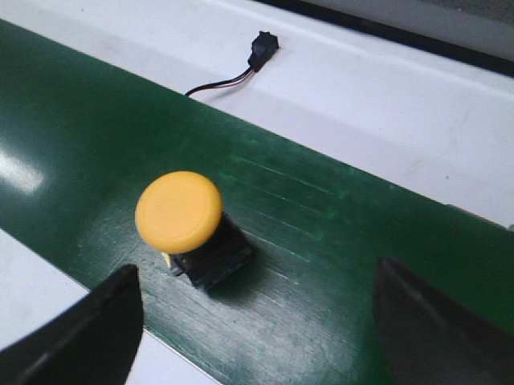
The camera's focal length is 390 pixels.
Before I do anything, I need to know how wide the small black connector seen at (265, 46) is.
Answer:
0.022 m
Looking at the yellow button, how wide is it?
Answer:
0.038 m
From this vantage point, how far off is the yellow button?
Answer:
0.171 m
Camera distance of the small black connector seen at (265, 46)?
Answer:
0.384 m
